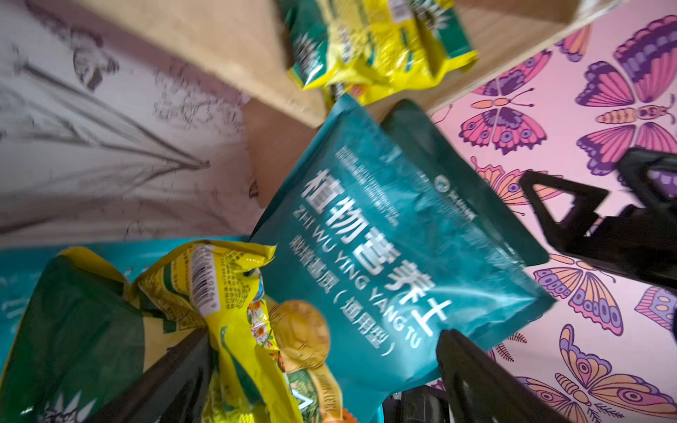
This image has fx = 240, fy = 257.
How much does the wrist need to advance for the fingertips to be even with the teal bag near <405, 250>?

8.9 centimeters

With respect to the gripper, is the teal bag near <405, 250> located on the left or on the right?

Right

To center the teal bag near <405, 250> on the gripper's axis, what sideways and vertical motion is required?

6.1 centimeters to the right / 2.4 centimeters down

